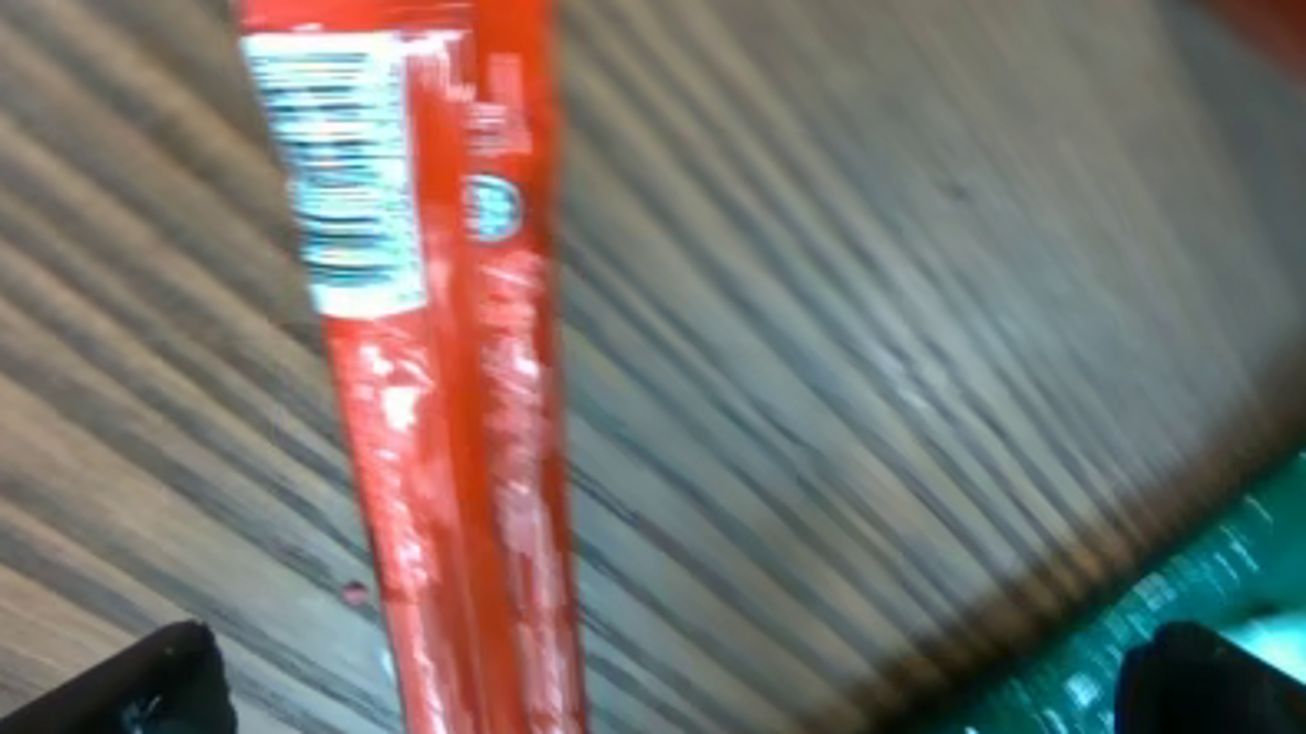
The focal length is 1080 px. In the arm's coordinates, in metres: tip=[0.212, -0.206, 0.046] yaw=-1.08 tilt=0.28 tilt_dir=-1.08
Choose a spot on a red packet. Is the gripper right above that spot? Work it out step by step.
Red packet: pixel (395, 47)
Where the gripper would land: (568, 371)
Error right in the picture ≈ -0.018 m
Error up in the picture ≈ 0.046 m
Picture right, in the arm's axes = (cos(yaw), sin(yaw)) = (cos(-1.08), sin(-1.08)) = (0.471, -0.882)
Picture up, in the arm's axes = (-sin(yaw), cos(yaw)) = (0.882, 0.471)
Move = error right × picture right + error up × picture up = -0.018 × (0.471, -0.882) + 0.046 × (0.882, 0.471) = (0.032, 0.038) m
New position = tip + move = (0.212, -0.206) + (0.032, 0.038) = (0.244, -0.168) m
Length of the move = √(0.032² + 0.038²) = 0.050 m
Lined up (within 0.02 m)? 0.050 ≥ 0.02, so no
